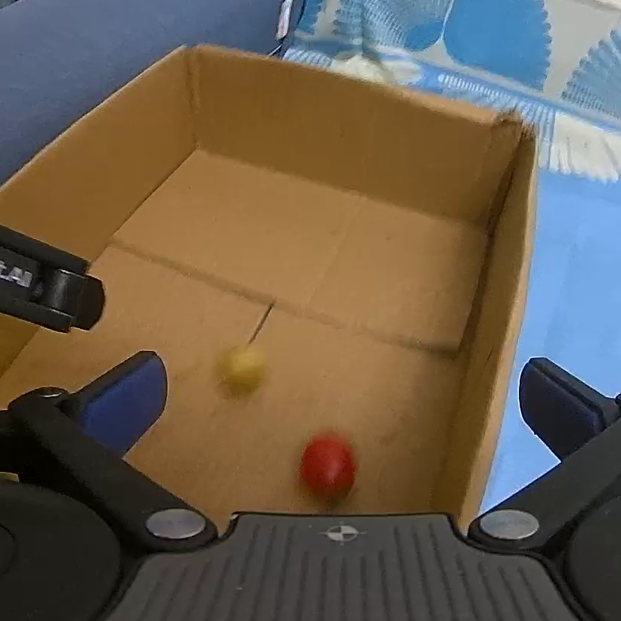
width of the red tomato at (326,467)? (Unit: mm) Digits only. 28
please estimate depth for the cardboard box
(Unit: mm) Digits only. 448
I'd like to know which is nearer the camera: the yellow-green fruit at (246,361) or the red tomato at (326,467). red tomato
